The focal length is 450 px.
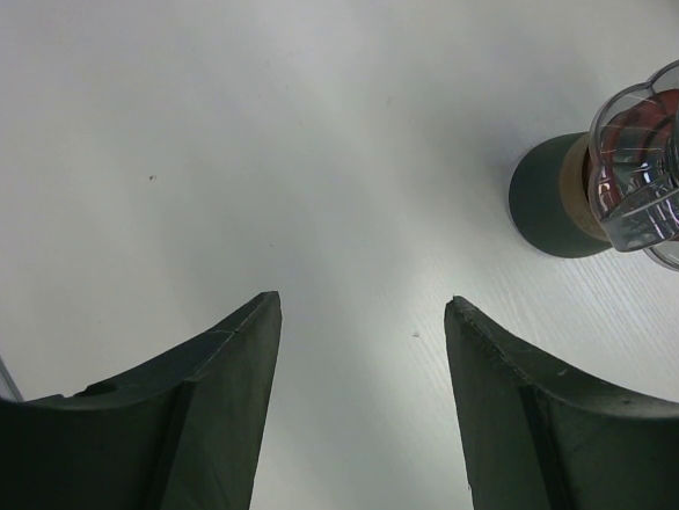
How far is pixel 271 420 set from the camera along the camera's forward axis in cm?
34.9

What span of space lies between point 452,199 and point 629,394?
0.913ft

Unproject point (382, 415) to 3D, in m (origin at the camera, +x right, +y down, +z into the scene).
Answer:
(0.033, 0.122, 0.343)

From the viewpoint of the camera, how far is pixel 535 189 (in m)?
0.319

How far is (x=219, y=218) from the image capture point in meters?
0.353

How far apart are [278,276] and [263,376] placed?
0.726 ft

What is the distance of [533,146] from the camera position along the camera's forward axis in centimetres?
33.5

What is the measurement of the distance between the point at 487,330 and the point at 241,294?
26.7 centimetres

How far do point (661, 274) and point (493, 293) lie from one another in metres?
0.127

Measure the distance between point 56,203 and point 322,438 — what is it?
0.279 m

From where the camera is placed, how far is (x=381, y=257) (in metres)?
0.343

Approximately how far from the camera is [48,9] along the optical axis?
1.194 feet

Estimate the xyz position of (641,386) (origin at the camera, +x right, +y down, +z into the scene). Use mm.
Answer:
(226, 99, 328)

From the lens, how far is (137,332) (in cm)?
35.7

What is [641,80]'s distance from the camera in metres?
0.329

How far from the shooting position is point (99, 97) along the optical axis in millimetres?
361

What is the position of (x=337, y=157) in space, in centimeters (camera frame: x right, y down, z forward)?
(-0.1, -7.5, 34.6)

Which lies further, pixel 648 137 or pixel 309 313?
pixel 309 313

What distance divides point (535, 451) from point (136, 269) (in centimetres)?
34.5

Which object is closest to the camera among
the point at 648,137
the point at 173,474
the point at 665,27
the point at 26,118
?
the point at 173,474

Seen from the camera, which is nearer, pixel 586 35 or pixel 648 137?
pixel 648 137

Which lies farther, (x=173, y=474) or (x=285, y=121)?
(x=285, y=121)

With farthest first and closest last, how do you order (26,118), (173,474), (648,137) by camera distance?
(26,118) → (648,137) → (173,474)
